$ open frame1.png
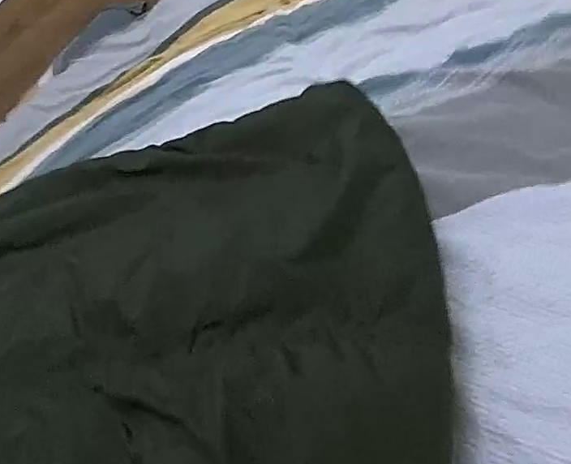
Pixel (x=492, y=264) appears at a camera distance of 26.4 centimeters.
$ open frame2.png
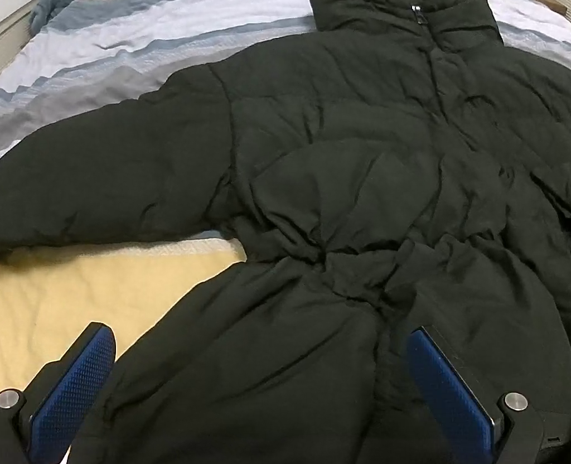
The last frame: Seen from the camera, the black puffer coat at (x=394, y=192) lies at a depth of 21.1 centimeters.
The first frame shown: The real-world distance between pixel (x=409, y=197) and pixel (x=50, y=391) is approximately 17.1 centimeters.
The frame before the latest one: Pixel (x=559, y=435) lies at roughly 17.7 centimeters from the camera.
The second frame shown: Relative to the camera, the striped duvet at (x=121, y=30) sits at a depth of 63.2 centimeters.
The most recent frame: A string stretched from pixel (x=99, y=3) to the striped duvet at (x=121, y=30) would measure 43.9 centimeters.
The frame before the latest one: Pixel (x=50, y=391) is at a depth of 16.8 centimeters.
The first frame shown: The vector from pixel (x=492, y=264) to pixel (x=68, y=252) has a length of 22.5 centimeters.
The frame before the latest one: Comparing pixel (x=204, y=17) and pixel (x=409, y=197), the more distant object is pixel (x=204, y=17).
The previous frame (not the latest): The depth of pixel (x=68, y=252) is 23.0 centimeters.
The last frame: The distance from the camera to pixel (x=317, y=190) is 21.5 centimeters.
